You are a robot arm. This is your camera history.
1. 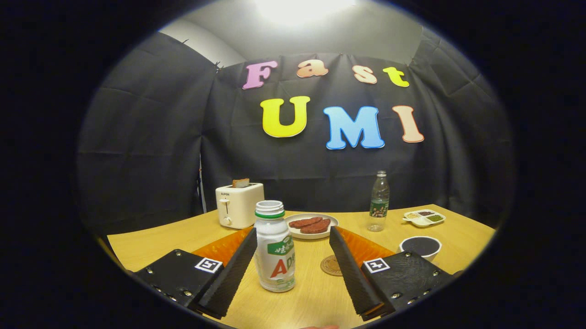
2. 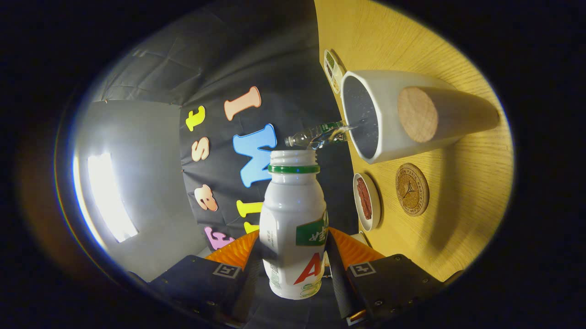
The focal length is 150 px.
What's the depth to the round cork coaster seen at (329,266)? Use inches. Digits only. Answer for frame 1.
9.1
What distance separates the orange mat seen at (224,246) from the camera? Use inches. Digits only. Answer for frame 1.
3.7
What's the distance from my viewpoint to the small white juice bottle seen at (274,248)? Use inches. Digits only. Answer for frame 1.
5.7
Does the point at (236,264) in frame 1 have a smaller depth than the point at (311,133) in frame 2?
Yes.
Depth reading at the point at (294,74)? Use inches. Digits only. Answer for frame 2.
27.8
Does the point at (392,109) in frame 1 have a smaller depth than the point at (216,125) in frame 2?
Yes.
